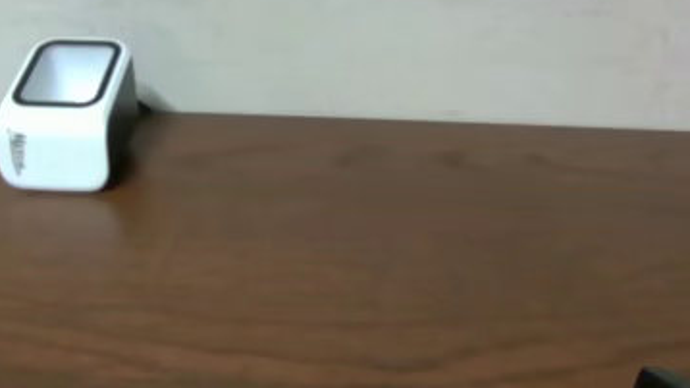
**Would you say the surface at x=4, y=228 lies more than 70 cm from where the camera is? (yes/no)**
No

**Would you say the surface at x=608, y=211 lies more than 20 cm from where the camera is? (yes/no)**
Yes

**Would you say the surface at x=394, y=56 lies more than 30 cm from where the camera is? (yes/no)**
Yes

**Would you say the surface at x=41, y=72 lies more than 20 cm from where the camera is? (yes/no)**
Yes

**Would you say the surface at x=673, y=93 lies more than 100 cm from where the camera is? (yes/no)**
No

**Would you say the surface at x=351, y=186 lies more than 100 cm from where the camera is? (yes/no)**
No

